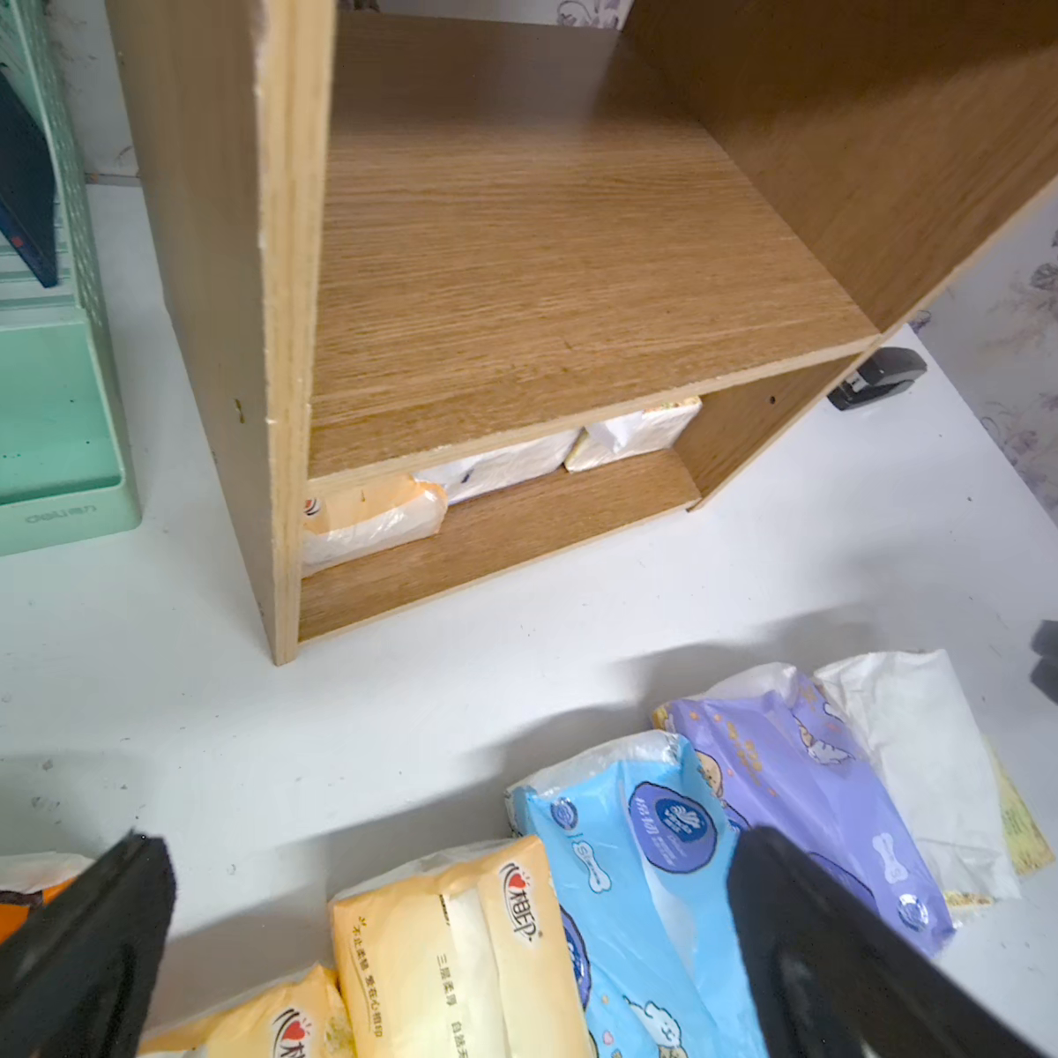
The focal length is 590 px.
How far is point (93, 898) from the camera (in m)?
0.076
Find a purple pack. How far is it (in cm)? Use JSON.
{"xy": [792, 777], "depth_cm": 31.4}
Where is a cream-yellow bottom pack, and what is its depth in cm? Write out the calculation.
Position in the image: (450, 935)
Opposite edges: (343, 995), (565, 943)
Apparent size = sqrt((565 - 343)^2 + (995 - 943)^2) = 228 px
Actual size: about 9.2 cm
Distance from the camera = focal length * actual size / apparent size = 590 * 9.2 / 228 = 23.8 cm
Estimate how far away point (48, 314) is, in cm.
38.7
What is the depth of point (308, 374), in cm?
14.2
